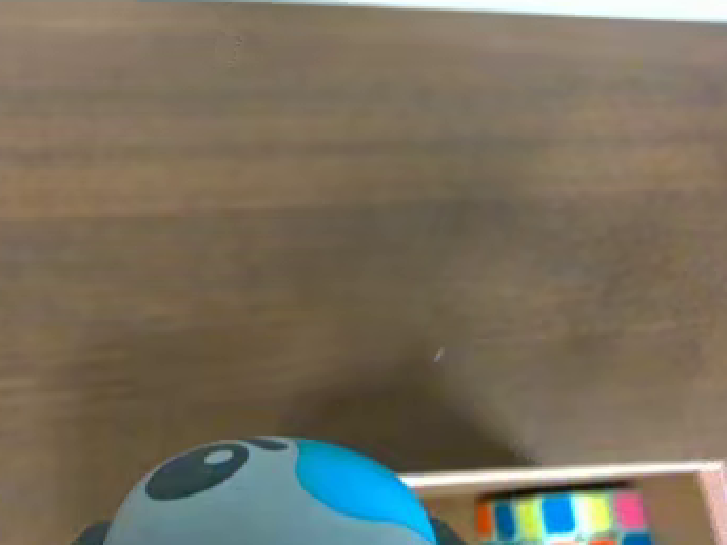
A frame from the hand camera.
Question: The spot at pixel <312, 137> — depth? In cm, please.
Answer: 42.1 centimeters

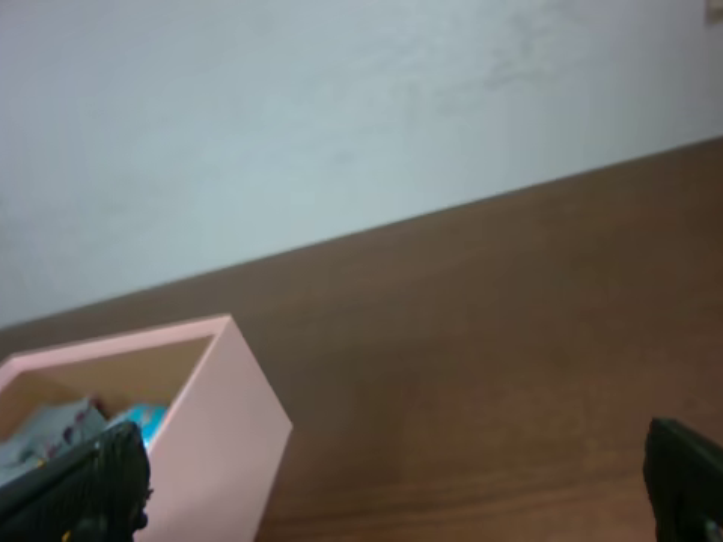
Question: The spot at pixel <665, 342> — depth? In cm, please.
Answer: 31.3 centimeters

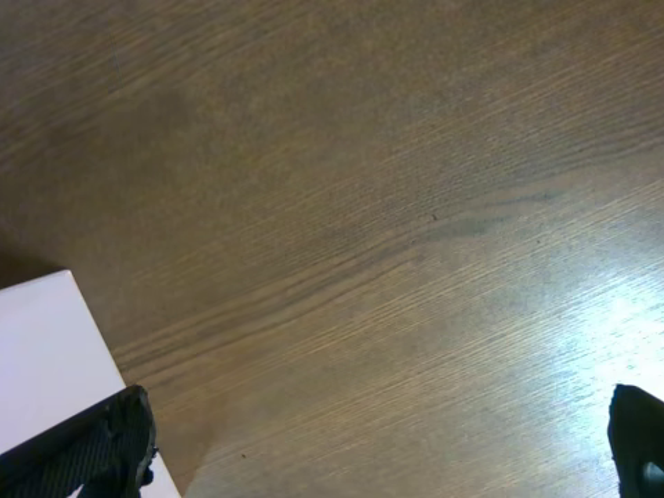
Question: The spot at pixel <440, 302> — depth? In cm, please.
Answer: 29.8 centimeters

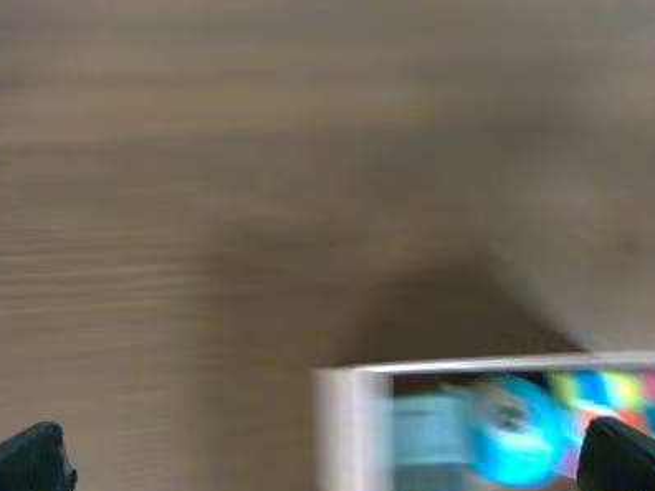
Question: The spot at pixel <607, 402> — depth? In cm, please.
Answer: 28.0 centimeters

